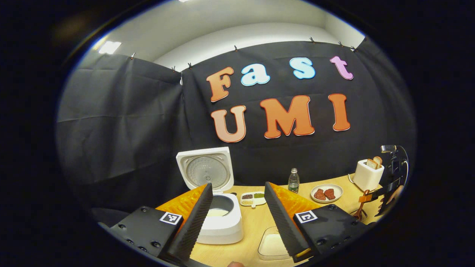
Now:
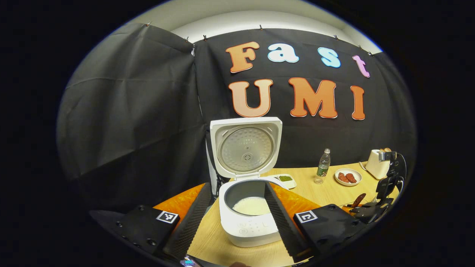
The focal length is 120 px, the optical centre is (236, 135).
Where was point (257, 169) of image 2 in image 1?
[219, 187]
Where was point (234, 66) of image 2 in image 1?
[213, 96]
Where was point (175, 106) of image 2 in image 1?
[166, 135]
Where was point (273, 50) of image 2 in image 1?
[246, 73]
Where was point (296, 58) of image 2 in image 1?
[267, 78]
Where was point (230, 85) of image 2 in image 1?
[212, 114]
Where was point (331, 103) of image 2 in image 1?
[305, 119]
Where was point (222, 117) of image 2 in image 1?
[207, 144]
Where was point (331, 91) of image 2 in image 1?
[304, 106]
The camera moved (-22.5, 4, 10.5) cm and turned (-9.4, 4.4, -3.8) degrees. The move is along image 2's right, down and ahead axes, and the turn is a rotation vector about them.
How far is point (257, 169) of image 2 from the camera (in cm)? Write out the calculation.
Same point in image 1: (219, 187)
Lens distortion: too large to triangulate
Estimated depth ~ 45.6 cm
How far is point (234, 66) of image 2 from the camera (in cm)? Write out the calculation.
Same point in image 1: (213, 96)
Lens distortion: too large to triangulate
Estimated depth ~ 80.5 cm
